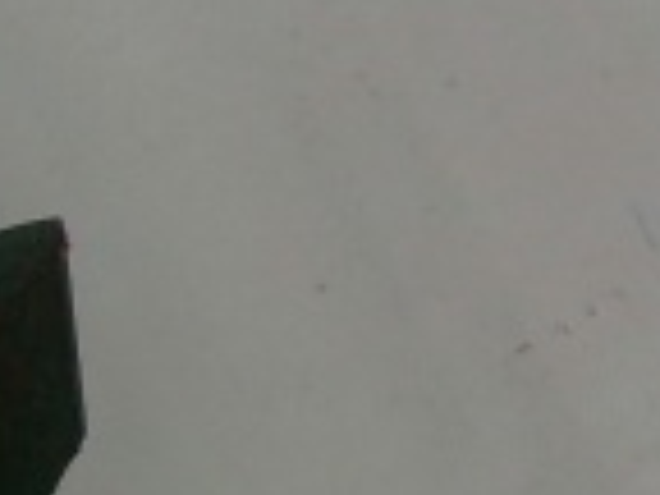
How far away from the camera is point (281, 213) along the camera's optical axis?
0.876 ft

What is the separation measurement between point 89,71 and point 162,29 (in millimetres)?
22

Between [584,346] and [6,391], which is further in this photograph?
[584,346]

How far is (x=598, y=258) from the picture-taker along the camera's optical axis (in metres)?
0.27

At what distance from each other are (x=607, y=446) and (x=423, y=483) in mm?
51

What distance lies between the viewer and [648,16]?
0.27 metres

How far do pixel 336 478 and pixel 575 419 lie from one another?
0.218ft

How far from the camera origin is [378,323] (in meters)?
0.27

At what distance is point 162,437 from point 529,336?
0.10 meters

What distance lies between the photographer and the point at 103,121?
10.49 inches

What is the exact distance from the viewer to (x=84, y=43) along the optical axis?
0.27 meters

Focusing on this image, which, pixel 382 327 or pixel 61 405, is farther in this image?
pixel 382 327

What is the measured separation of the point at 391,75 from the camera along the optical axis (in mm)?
266

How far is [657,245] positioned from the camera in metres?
0.27

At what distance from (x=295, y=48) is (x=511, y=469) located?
128 mm

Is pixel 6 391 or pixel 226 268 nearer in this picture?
pixel 6 391

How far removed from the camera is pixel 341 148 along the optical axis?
0.27m

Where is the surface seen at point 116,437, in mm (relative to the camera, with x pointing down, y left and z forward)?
(50, 55, 269)

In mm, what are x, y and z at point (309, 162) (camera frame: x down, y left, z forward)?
(-23, 5, 267)

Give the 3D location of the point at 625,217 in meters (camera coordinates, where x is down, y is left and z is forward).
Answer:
(-0.008, -0.081, 0.267)

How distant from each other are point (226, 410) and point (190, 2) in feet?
0.36
